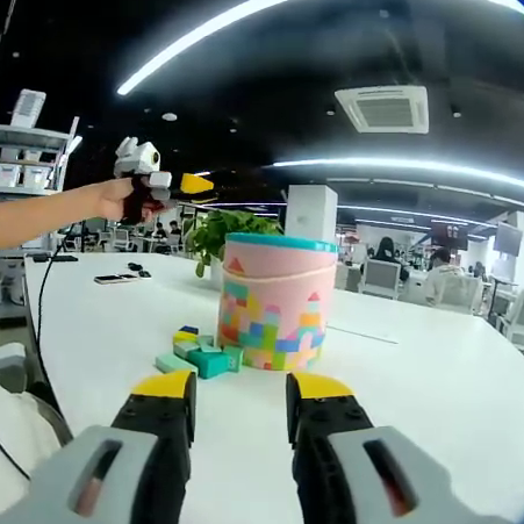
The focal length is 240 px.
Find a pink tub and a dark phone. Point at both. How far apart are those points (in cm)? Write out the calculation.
Pink tub: pixel (277, 303), depth: about 33.7 cm
Dark phone: pixel (117, 279), depth: about 83.0 cm
Offset across the image: about 48.4 cm
Depth offset = 83.0 - 33.7 = 49.3 cm
Total distance = sqrt(offset across the image^2 + depth offset^2) = sqrt(48.4^2 + 49.3^2) = 69.1 cm
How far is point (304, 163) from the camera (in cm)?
405.7
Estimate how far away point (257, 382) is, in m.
0.311
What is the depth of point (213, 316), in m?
0.593
